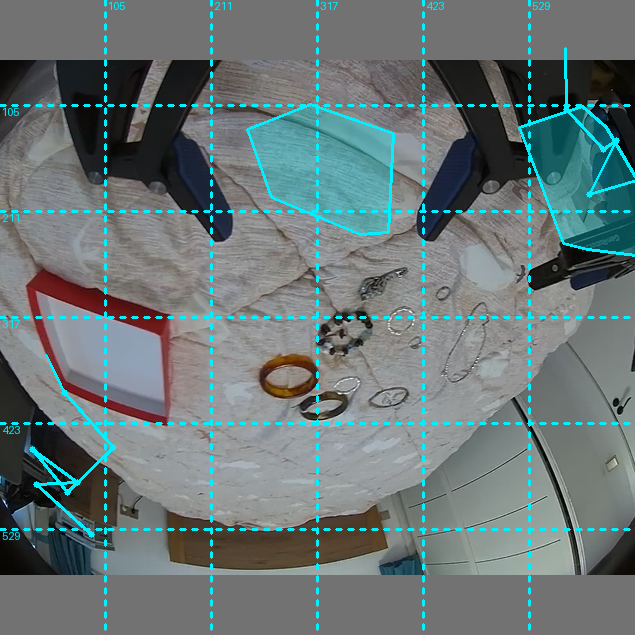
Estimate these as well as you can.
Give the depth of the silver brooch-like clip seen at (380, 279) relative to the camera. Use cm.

25.6 cm.

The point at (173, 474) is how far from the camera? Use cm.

61.1 cm.

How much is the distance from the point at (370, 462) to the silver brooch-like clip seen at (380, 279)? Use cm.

62.7 cm.

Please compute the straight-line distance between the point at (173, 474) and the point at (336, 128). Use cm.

95.2 cm.

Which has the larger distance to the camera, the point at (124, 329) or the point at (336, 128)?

The point at (124, 329).

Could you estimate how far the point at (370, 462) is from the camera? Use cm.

65.3 cm.

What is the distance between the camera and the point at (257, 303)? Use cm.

23.6 cm.

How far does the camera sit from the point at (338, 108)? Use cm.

13.8 cm.

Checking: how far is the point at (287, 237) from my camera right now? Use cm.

19.9 cm.

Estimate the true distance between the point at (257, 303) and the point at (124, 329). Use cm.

17.4 cm.

